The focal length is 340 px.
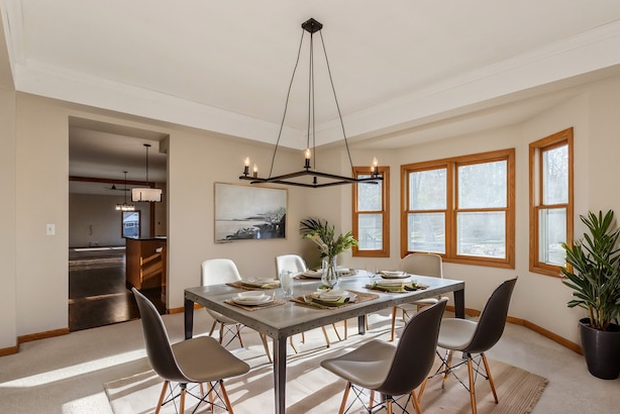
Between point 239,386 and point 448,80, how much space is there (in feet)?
11.4

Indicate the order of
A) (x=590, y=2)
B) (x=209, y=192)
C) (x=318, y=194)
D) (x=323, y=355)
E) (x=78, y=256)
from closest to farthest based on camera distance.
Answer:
(x=590, y=2), (x=323, y=355), (x=209, y=192), (x=318, y=194), (x=78, y=256)

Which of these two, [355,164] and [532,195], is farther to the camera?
[355,164]

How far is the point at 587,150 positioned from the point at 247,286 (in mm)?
3271

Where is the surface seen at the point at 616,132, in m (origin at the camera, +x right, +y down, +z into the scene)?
(2.62, -0.63, 2.92)

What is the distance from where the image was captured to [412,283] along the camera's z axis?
2.76 metres

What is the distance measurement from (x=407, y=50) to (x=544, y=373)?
2.93 meters

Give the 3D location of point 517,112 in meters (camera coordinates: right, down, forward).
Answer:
(2.25, -1.02, 3.71)

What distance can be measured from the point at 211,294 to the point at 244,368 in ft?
2.50

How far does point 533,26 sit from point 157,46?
10.0 feet

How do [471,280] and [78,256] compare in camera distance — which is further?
[78,256]

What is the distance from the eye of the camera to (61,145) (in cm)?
372

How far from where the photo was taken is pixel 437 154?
16.3 feet

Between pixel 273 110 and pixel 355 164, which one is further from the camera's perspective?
pixel 355 164

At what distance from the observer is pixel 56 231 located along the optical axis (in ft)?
12.1

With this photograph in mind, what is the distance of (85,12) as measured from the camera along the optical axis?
8.21ft

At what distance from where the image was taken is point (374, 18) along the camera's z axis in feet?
8.41

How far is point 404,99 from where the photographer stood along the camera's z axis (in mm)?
4081

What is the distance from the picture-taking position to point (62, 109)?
146 inches

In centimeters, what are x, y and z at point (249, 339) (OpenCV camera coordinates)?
(-62, 136, 352)

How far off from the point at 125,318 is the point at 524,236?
500 cm

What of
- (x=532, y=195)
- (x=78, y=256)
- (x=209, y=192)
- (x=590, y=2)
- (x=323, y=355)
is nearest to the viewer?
(x=590, y=2)

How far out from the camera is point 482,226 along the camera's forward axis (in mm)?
4594
